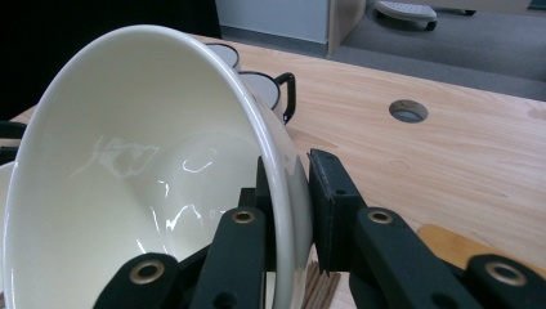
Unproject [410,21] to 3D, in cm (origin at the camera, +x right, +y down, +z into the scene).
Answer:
(88.6, -85.4, 178.0)

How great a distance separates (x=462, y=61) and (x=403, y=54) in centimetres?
28.8

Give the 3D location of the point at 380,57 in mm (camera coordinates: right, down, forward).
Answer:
(598, -535, 1535)

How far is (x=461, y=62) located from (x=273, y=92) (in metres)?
1.563

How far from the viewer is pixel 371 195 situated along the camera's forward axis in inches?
11.56

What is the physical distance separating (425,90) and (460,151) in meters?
0.119

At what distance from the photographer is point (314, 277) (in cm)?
23.9

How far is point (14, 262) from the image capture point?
11.9cm

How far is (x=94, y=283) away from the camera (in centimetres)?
13.9

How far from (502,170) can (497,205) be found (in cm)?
5.0

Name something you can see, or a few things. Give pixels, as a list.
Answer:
- cream bowl (147,174)

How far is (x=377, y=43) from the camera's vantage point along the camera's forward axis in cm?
163.9

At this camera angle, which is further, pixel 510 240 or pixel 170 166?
pixel 510 240

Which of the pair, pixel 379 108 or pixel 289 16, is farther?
pixel 289 16

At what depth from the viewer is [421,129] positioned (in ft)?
1.149

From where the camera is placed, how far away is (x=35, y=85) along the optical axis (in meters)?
1.209

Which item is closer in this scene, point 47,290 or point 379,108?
point 47,290

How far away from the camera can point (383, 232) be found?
2.47 inches
